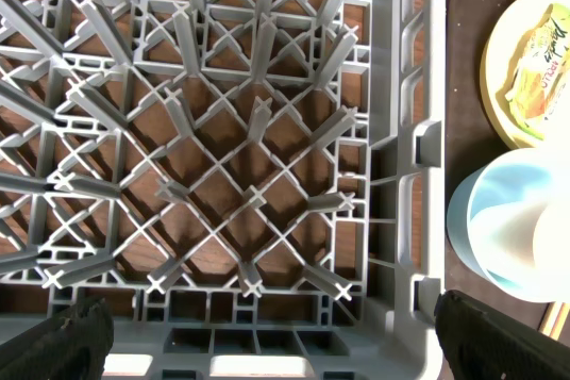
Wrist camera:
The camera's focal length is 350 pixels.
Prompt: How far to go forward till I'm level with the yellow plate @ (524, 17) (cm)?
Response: ~28.8 centimetres.

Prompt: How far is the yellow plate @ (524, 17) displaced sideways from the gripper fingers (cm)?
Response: 23.8 centimetres right.

